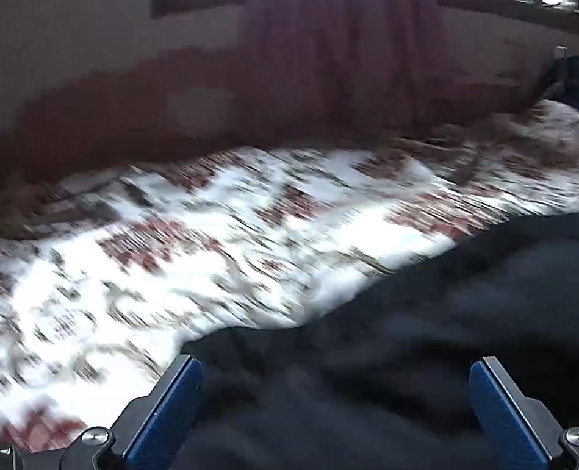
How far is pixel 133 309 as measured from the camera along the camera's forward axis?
395 millimetres

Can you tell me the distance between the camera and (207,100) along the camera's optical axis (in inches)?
42.94

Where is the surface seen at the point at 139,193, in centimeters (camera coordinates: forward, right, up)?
(81.5, -34.7, 9.7)

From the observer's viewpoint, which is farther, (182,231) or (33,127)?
(33,127)

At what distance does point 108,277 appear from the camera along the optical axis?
1.471ft

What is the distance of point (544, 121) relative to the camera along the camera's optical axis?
3.020ft

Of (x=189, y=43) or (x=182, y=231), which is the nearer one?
(x=182, y=231)

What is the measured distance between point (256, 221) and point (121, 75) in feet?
2.537

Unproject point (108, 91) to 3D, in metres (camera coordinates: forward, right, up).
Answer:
(1.037, -0.586, 0.457)

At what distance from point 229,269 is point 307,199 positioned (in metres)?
0.275

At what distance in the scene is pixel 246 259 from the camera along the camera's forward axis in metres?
0.521

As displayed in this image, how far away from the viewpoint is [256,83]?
106.0cm

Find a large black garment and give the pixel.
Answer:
(496, 322)

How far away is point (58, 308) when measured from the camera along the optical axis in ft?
1.272

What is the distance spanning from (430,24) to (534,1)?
0.551m

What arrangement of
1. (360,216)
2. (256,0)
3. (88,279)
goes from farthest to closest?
(256,0) > (360,216) > (88,279)

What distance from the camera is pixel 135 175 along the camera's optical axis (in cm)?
88.6

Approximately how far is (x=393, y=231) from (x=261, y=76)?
0.779m
